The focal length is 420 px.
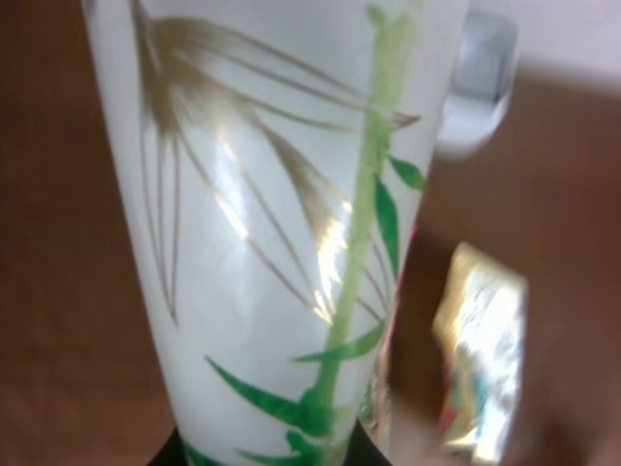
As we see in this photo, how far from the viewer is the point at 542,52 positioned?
576 mm

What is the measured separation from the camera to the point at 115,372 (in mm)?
363

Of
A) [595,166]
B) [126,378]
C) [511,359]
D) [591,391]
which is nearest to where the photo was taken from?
[126,378]

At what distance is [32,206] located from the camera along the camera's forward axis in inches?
14.36

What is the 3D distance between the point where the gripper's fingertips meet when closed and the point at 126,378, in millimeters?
328

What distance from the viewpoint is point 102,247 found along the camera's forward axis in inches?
14.95

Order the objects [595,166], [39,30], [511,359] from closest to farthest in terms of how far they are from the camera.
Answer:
[39,30] < [511,359] < [595,166]

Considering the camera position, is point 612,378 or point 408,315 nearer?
point 408,315

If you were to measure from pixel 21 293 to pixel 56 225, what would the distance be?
67mm

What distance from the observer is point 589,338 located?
22.09 inches

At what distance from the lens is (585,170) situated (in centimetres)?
61.9

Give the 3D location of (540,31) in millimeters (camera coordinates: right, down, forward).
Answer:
(278, -246, 535)

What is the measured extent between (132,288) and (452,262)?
35.4 cm

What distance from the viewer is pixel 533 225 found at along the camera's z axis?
56.6 cm

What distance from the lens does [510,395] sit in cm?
46.1

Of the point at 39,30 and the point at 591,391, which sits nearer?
the point at 39,30

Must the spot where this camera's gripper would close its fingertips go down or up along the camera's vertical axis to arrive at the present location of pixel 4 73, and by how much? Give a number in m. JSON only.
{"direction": "up", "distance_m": 0.189}

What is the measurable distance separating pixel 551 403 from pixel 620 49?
45.5 centimetres

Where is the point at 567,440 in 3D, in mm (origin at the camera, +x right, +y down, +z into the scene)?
(301, 245, 518)

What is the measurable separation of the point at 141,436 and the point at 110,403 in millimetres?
41

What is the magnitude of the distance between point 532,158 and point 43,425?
2.094 ft

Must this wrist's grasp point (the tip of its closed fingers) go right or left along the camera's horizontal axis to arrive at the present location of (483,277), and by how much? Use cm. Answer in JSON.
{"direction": "right", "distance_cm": 18.7}

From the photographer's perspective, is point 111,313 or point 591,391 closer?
point 111,313

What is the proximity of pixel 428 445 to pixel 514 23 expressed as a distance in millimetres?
493

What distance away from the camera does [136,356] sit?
1.220 feet

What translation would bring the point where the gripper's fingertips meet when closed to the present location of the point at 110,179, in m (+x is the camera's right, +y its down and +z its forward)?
(-0.186, -0.087, 0.299)

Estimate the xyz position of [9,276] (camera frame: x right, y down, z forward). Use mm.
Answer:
(-267, 38, 348)
